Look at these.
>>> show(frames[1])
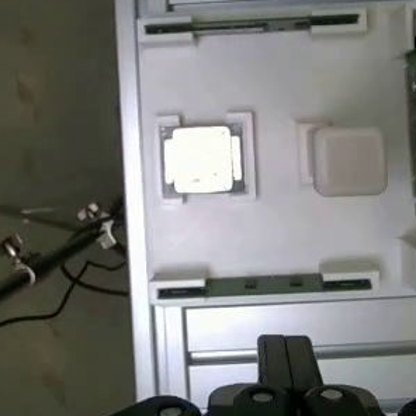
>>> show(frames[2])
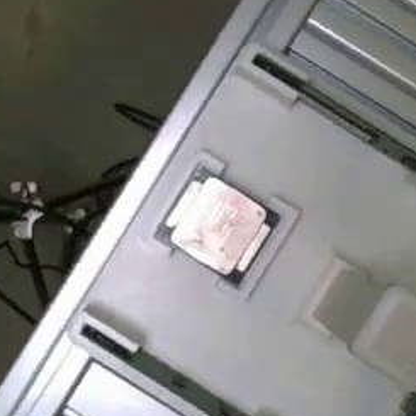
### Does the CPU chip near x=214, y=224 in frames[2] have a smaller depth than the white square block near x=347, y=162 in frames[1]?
no

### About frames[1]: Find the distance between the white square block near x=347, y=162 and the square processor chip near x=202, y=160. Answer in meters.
0.149

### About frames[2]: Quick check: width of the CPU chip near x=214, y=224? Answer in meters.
0.052

